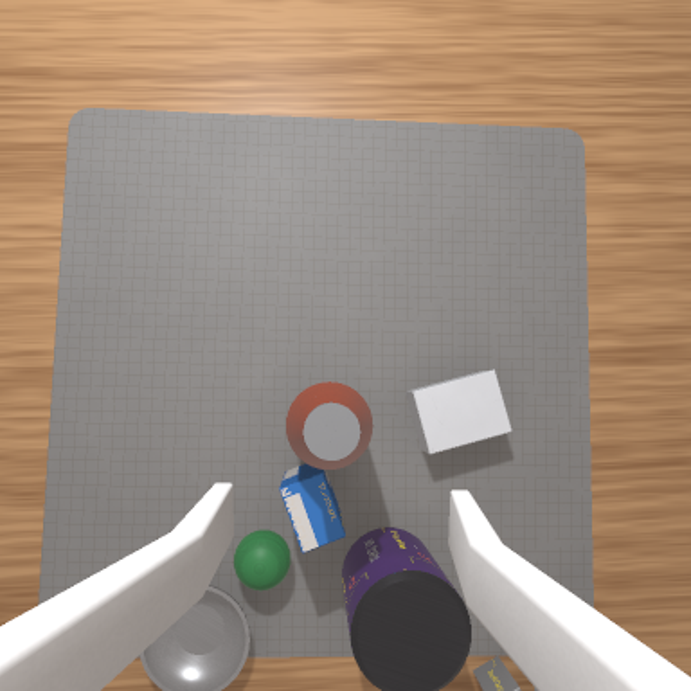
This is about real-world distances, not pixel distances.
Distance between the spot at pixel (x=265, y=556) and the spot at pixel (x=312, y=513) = 6 cm
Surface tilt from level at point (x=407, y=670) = 0°
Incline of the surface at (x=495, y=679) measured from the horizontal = 90°
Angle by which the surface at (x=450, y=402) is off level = 0°
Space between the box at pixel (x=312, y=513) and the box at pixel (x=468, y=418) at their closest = 8 cm
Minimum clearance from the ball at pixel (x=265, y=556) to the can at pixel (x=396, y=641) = 4 cm
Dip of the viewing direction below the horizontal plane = 84°
